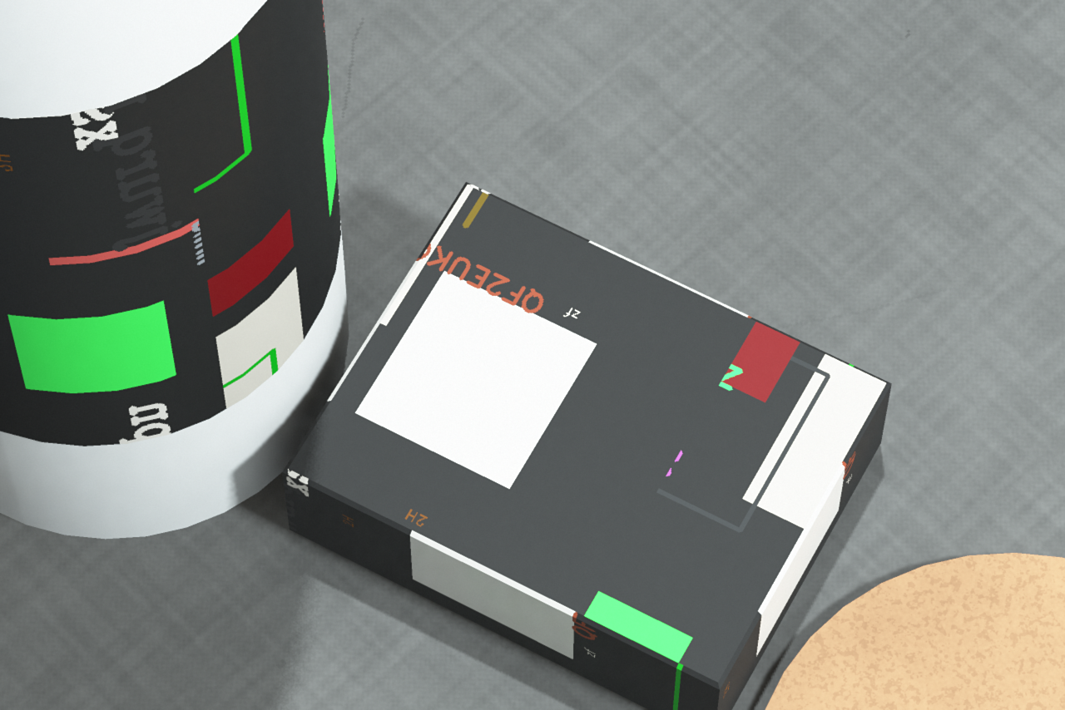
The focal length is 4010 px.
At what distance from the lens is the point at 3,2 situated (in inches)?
23.03

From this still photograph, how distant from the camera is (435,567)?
73.0 centimetres

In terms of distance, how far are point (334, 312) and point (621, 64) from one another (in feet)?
0.306

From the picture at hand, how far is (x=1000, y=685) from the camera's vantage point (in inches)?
28.91

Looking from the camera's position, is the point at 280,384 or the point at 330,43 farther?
the point at 330,43

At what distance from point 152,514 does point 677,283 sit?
0.350 feet

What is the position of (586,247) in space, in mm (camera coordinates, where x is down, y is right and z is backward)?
(-20, 10, -750)

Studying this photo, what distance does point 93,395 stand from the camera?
2.292 feet

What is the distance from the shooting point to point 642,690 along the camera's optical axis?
729mm

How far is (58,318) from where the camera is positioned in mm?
672

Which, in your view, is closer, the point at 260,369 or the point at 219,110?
the point at 219,110

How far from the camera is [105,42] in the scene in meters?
0.600

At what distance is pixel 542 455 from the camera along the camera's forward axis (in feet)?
2.396

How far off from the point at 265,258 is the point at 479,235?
74mm

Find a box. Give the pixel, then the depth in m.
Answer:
[586, 456], 0.730 m

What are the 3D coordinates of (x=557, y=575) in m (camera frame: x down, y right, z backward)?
(0.040, 0.005, -0.719)

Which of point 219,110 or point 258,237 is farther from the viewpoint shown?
point 258,237

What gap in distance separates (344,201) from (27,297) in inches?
5.08
